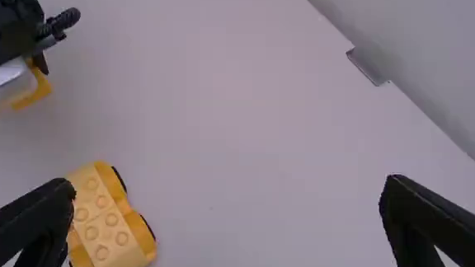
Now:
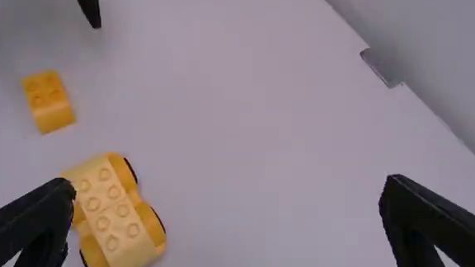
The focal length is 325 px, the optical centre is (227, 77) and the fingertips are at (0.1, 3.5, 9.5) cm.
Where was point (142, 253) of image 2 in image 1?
[131, 261]
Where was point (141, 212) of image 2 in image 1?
[130, 220]
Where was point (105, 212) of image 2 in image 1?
[94, 221]
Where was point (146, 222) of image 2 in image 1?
[135, 230]
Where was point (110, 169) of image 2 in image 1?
[98, 178]
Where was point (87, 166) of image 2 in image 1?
[74, 176]
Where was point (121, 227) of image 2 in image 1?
[110, 236]
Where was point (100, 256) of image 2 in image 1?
[89, 266]
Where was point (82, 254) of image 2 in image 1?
[72, 265]
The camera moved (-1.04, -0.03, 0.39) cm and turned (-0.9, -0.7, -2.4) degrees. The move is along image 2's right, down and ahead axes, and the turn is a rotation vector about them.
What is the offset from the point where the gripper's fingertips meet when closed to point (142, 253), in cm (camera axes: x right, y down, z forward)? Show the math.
Match in image 1: (131, 261)
Lens distortion: small
Without the rotation = (131, 261) rotated by (0.9, 0.7, 2.4) degrees = (129, 250)
Disparity in x = 129 - 142 = -13 px
Pixels from centre = 129 - 227 = -98 px
Depth = (focal length * move right - pixels from centre * move ahead) / disparity = (325 * (-1.04) - (-98) * 0.39) / (-13) = (-338 - (-38.22)) / (-13) = -299.78 / (-13) = 23.1 cm
Right of the camera ~ -6.1 cm
Down from the camera ~ 12.7 cm
Offset = (right, down, depth) - fingertips = (-6.1, 12.7, 23.1) - (0.1, 3.5, 9.5) = (-6.2, 9.2, 13.6) cm
Would the fingertips close on that exact spot? no
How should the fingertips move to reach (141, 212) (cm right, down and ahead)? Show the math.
Match in image 1: (130, 220)
Lens distortion: small
Without the rotation = (130, 220) rotated by (0.9, 0.7, 2.4) degrees = (129, 209)
Disparity in x = 129 - 141 = -12 px
Pixels from centre = 129 - 227 = -98 px
Depth = (focal length * move right - pixels from centre * move ahead) / disparity = (325 * (-1.04) - (-98) * 0.39) / (-12) = (-338 - (-38.22)) / (-12) = -299.78 / (-12) = 25.0 cm
Right of the camera = (x - centre x) * depth / focal length = (141 - 227) * 25.0 / 325 = -6.6 cm
Down from the camera = (y - centre y) * depth / focal length = (212 - 77) * 25.0 / 325 = 10.4 cm
Offset = (right, down, depth) - fingertips = (-6.6, 10.4, 25.0) - (0.1, 3.5, 9.5) = (-6.7, 6.9, 15.5) cm
Would the fingertips close on that exact spot? no
